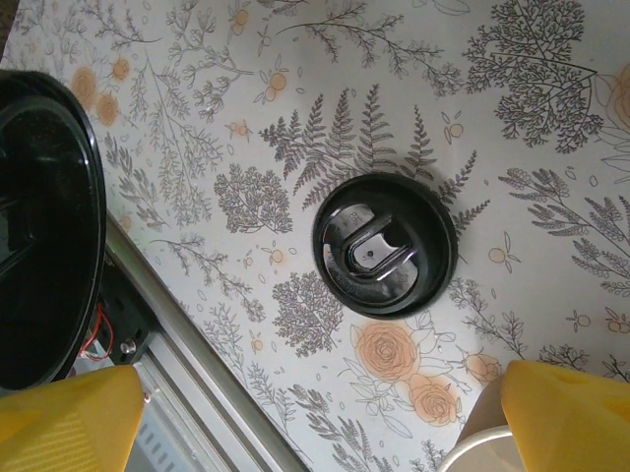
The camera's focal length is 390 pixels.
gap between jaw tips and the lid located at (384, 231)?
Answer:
13.7 centimeters
